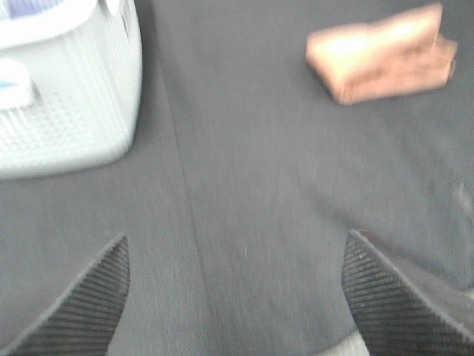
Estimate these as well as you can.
Q: Is the basket at (69, 97) on the gripper's right or left side? Answer in JSON.
A: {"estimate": "left"}
Q: In the eye-in-hand camera, how far vertically is the basket at (69, 97) from the gripper's approach line (mm)? Answer in JSON. Positive means down.
A: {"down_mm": -4}
Q: What is the projected distance from the fingertips to the basket at (69, 97) along the approach direction (mm)? Answer in JSON.
A: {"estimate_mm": 255}
